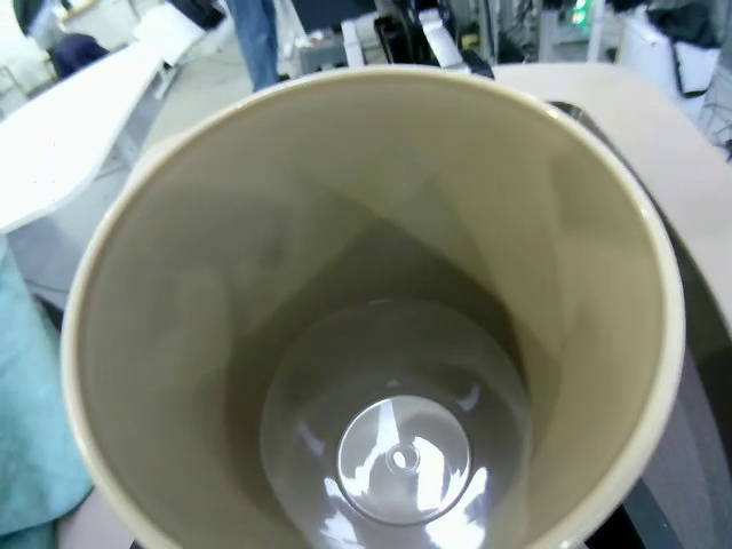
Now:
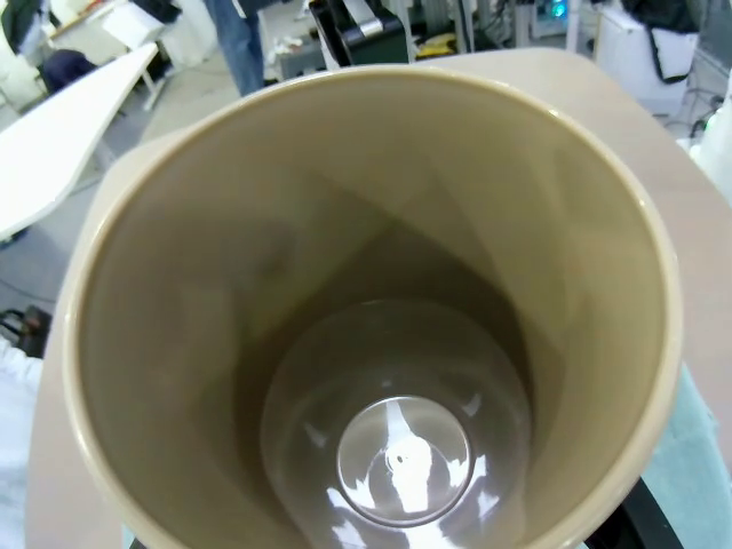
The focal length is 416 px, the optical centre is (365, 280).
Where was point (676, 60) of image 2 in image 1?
[697, 74]
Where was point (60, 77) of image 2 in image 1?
[70, 61]
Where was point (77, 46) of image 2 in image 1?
[89, 30]
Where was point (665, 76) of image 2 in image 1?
[684, 90]
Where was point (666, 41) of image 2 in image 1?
[688, 56]
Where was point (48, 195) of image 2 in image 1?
[66, 185]
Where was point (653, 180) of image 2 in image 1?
[722, 214]
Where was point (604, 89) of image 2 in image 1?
[667, 114]
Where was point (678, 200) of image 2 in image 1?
out of view
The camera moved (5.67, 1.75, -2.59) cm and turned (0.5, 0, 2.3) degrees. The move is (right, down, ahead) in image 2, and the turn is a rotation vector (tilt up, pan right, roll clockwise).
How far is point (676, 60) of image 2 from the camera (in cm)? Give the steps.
Match in image 1: (697, 74)
Lens distortion: too large to triangulate
Depth by eye ≈ 134.8 cm
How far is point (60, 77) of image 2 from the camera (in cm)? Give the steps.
Match in image 1: (70, 61)
Lens distortion: too large to triangulate
Depth by eye ≈ 226.3 cm
